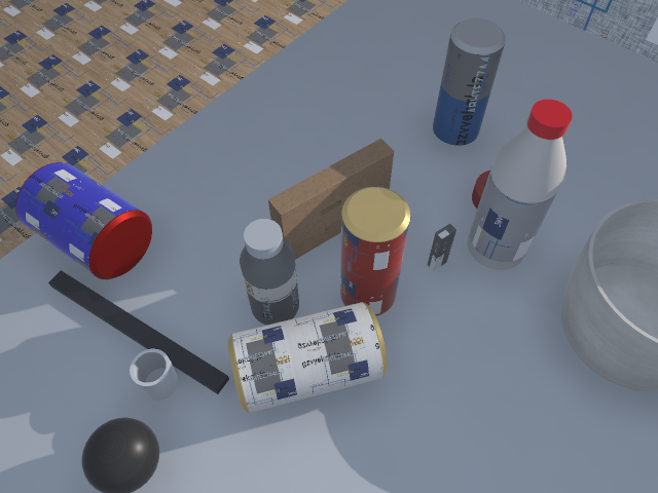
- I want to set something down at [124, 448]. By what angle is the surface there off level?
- Around 22 degrees.
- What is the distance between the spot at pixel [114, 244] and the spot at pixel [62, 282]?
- Around 76 mm.
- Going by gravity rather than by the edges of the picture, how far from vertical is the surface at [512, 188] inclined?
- Around 1 degree.
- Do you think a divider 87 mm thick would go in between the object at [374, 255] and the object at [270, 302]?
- No.
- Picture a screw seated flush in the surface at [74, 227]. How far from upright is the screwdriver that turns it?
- Around 33 degrees.
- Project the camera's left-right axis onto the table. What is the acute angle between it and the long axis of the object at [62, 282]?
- Around 32 degrees.
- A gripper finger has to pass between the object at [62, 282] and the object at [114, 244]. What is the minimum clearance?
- Around 15 mm.
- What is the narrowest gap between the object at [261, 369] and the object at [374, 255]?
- Around 5 mm.
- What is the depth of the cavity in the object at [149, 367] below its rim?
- Around 34 mm.
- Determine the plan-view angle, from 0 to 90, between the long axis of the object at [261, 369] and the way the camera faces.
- Around 75 degrees.
